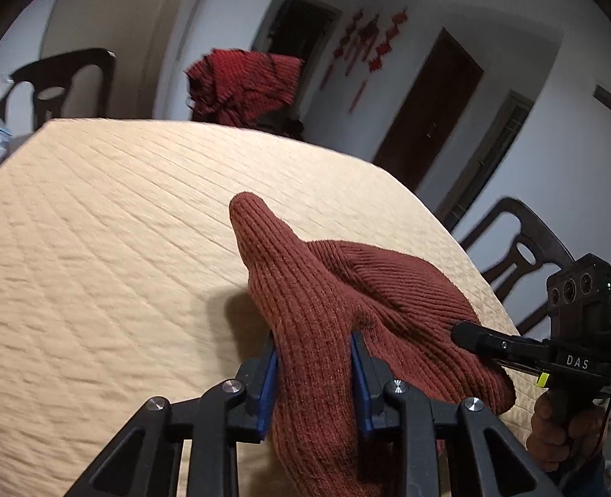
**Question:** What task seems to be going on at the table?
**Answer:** Handling or folding a garment

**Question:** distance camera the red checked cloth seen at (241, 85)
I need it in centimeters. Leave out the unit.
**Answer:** 86.6

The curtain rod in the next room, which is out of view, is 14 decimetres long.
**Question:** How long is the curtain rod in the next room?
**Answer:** The curtain rod in the next room is 14 decimetres long.

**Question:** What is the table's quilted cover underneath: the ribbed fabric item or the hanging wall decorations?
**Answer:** The quilted cover is underneath the ribbed fabric item.

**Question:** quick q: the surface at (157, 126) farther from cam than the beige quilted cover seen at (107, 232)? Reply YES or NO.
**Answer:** YES.

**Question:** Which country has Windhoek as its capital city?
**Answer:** Namibia

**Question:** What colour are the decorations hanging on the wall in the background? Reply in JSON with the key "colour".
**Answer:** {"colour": "red"}

